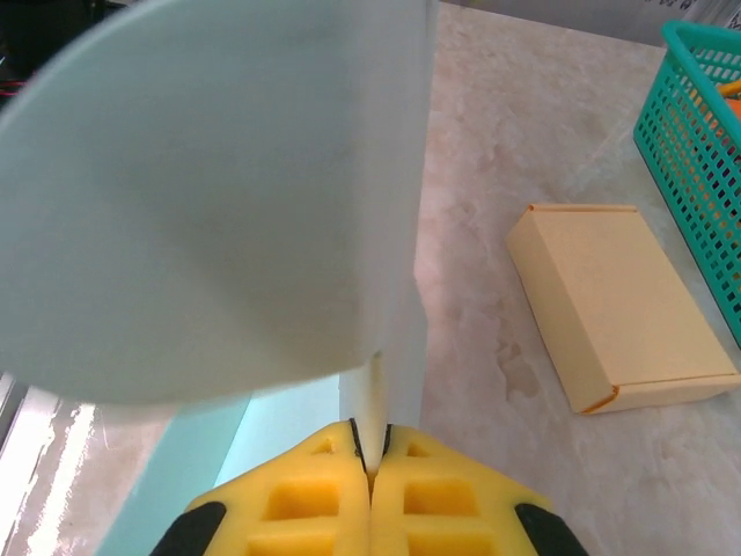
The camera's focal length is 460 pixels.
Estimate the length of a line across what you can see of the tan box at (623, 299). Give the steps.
Physical span ≈ 11.2 cm
Opposite edges: (541, 334), (679, 277)
Span in pixels = √((679 − 541)² + (334 − 277)²) = 149 px
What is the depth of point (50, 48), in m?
0.343
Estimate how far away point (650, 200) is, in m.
0.445
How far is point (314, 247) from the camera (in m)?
0.060
